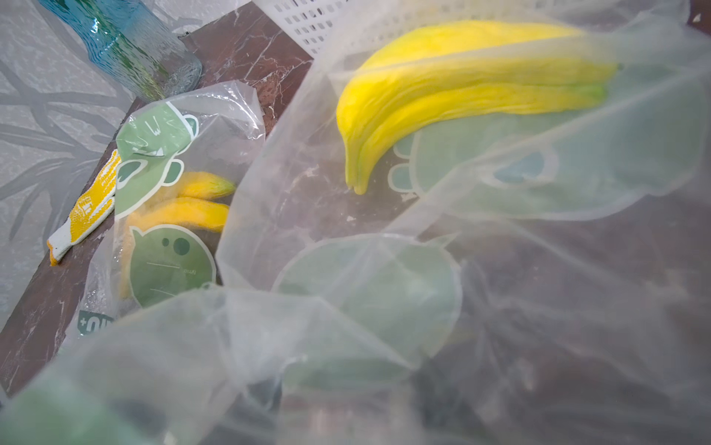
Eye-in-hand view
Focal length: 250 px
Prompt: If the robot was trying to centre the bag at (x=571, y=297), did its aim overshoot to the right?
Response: no

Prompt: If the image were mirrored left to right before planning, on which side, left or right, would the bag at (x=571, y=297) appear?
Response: left

